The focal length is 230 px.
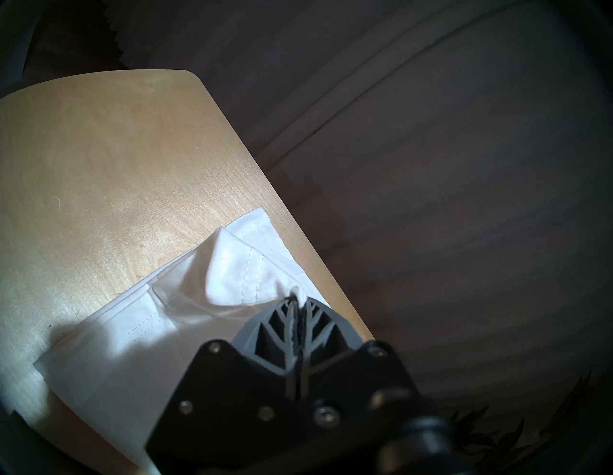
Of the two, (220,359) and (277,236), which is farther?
(277,236)

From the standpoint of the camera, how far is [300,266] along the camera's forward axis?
1.041 feet

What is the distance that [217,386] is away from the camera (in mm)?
61

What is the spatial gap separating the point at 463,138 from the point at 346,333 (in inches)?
30.28

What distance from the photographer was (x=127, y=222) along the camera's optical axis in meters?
0.18

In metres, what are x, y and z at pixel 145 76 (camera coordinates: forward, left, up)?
(0.241, 0.193, 0.196)

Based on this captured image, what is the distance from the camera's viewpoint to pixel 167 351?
0.17 metres

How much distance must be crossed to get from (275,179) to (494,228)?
2.671 feet

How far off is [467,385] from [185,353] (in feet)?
4.59

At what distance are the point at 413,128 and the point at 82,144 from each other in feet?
2.54

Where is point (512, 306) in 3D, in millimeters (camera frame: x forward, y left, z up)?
(748, -791, -265)

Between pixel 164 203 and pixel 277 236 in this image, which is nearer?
pixel 164 203

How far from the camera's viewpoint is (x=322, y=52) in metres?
0.67

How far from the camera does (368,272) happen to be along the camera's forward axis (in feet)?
3.17

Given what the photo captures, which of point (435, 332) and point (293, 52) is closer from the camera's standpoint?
point (293, 52)

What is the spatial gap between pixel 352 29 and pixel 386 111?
0.27 metres

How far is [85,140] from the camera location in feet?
0.56

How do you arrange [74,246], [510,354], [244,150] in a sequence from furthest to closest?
[510,354] → [244,150] → [74,246]

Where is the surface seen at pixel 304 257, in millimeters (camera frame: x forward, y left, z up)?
(345, -3, -31)

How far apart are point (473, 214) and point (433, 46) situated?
521mm

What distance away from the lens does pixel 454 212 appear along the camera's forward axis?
0.72 meters

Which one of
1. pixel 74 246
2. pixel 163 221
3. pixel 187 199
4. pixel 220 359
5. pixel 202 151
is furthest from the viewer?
pixel 202 151

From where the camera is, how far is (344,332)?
0.09 meters
